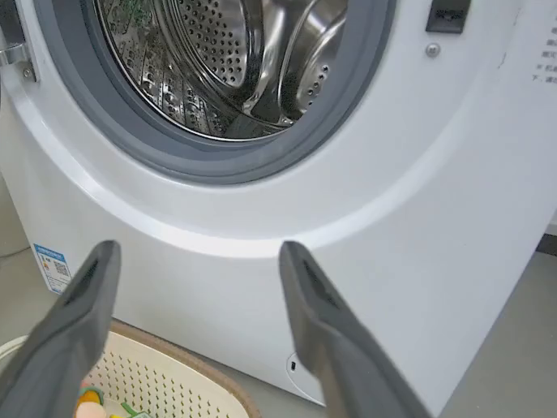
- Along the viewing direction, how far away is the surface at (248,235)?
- The camera is separated from the surface at (248,235) by 17.1 inches.
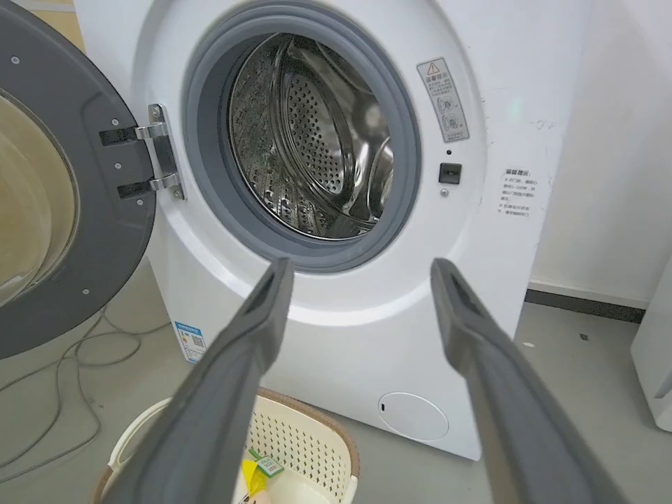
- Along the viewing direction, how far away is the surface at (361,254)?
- The camera is separated from the surface at (361,254) by 18.1 inches.
